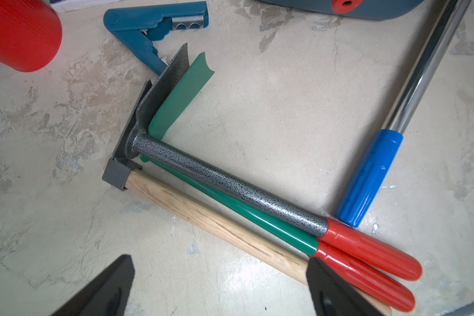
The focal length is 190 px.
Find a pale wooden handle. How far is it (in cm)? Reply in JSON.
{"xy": [141, 183], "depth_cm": 22.4}
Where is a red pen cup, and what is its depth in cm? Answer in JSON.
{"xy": [12, 29], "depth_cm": 22.5}
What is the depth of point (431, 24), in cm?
24.2
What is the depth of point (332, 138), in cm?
23.8
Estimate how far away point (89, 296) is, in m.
0.07
